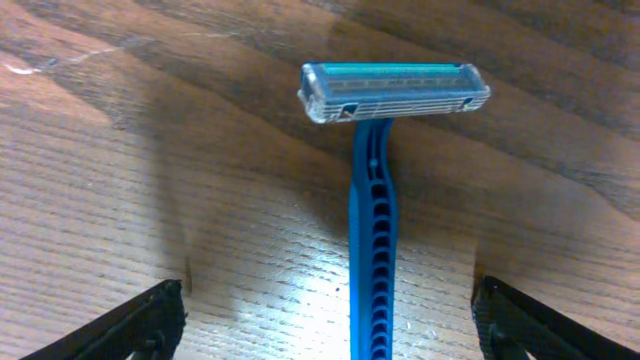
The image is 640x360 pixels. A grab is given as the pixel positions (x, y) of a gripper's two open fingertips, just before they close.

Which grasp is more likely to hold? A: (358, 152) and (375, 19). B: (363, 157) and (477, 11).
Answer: A

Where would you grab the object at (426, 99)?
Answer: [[390, 158], [396, 12]]

